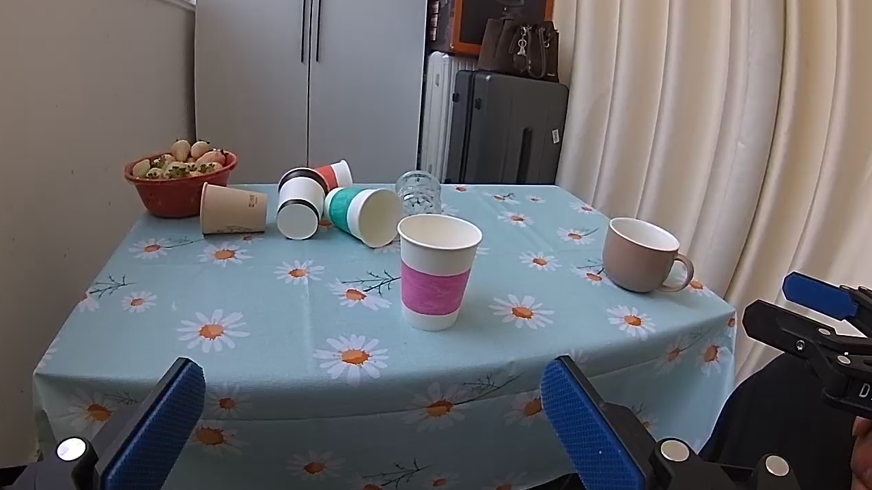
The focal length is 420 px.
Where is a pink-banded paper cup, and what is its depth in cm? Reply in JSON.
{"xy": [437, 270], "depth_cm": 35.1}
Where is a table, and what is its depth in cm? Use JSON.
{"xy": [251, 328], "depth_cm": 37.1}
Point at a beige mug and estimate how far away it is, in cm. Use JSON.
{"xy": [642, 254], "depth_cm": 42.6}
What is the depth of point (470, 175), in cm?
153.3
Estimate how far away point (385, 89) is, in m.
1.790
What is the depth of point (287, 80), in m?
1.703
